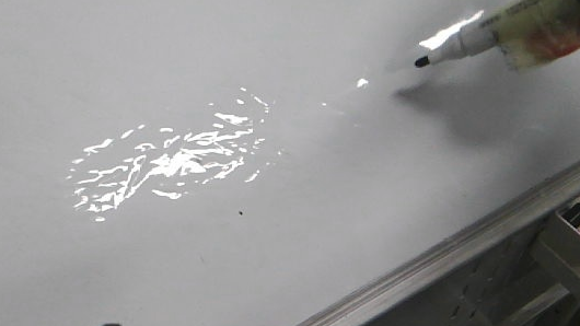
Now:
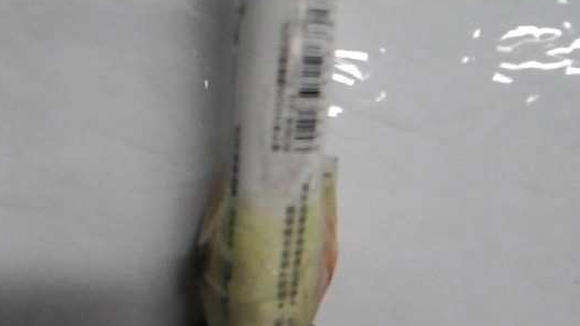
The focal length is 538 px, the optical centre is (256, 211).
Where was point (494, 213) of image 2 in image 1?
[157, 205]
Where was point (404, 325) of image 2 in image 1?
[139, 273]
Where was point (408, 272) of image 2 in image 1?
[128, 247]
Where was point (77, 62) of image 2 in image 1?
out of view
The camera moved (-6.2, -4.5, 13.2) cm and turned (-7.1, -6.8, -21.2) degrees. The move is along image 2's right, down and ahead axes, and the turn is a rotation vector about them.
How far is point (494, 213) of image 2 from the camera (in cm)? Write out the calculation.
In image 1: (157, 205)
Lens distortion: small
Corrected for the turn = (157, 205) rotated by (7.1, 6.8, 21.2) degrees = (241, 116)
Disparity in x = 241 − 494 = -253 px
Pixels from centre = 241 − 256 = -15 px
Depth = (focal length × move right − pixels from centre × move ahead) ÷ disparity = (538 × (-6.2) − (-15) × 13.2) ÷ (-253) = (-3335.6 − (-198)) ÷ (-253) = -3137.6 ÷ (-253) = 12.4 cm
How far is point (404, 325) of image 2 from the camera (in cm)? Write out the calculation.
In image 1: (139, 273)
Lens distortion: small
Corrected for the turn = (139, 273) rotated by (7.1, 6.8, 21.2) degrees = (201, 173)
Disparity in x = 201 − 404 = -203 px
Pixels from centre = 201 − 256 = -55 px
Depth = (focal length × move right − pixels from centre × move ahead) ÷ disparity = (538 × (-6.2) − (-55) × 13.2) ÷ (-203) = (-3335.6 − (-726)) ÷ (-203) = -2609.6 ÷ (-203) = 12.9 cm
